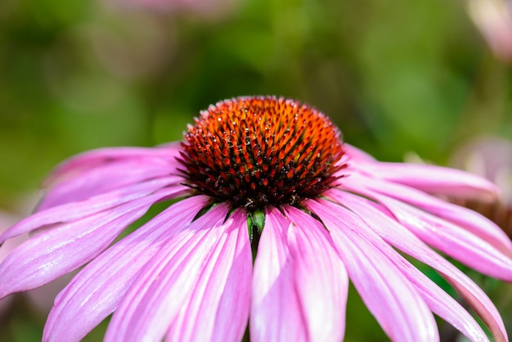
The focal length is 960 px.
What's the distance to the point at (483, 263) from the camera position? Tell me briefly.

It's roughly 168 mm from the lens.

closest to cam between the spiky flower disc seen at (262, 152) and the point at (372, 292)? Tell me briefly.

The point at (372, 292), it seems.

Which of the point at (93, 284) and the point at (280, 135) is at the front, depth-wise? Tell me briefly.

The point at (93, 284) is nearer.

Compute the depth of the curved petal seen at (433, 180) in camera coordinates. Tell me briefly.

189 mm.

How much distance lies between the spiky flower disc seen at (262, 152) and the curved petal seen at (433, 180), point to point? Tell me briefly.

Somewhere around 37 mm.

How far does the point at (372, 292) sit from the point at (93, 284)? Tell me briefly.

Around 44 mm, point to point.

